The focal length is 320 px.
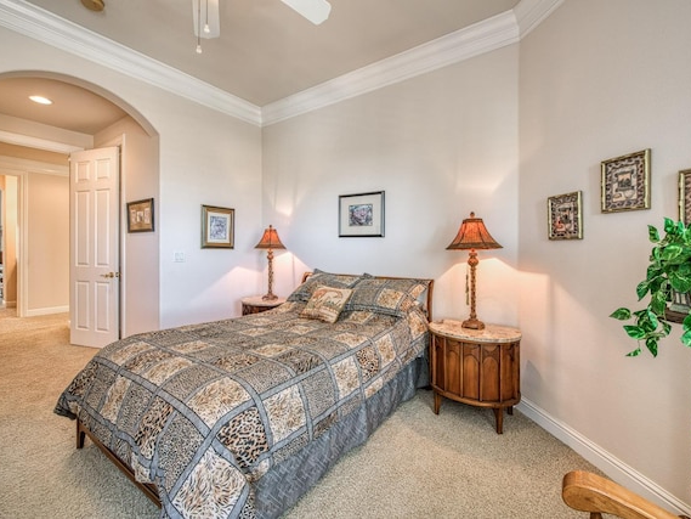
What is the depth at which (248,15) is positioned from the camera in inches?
96.7

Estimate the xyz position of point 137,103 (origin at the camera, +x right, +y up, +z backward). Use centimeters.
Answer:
(-198, 149, -312)

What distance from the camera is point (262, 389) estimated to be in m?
1.38

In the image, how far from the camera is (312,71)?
3238mm

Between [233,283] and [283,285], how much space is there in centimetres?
61

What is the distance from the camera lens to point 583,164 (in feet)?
6.09

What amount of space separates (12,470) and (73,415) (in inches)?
14.2

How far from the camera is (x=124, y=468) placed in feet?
5.01

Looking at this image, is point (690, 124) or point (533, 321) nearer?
point (690, 124)

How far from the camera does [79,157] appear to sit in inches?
163

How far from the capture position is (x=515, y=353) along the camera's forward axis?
2123 millimetres

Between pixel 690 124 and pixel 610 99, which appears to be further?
pixel 610 99

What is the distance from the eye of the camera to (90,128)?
441 cm

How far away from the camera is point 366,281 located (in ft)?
9.61

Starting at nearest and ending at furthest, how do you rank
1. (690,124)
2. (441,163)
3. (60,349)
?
(690,124), (441,163), (60,349)

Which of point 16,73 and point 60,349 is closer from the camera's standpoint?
point 16,73

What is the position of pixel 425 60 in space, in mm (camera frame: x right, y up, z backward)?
(734, 1807, -2865)

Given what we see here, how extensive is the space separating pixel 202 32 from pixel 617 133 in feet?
8.50

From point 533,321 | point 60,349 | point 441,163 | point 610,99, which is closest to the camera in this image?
point 610,99

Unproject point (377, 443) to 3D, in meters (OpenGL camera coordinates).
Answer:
(0.20, -1.16, -2.01)

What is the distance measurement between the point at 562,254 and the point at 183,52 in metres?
3.58

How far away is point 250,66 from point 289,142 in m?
0.92

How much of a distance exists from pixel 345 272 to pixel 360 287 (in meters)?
0.66
